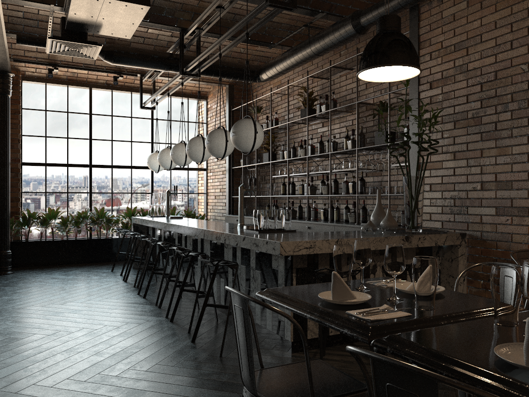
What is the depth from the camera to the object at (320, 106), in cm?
661.5
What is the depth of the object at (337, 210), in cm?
625.2
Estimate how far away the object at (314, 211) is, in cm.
675.1
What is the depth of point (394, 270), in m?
1.98
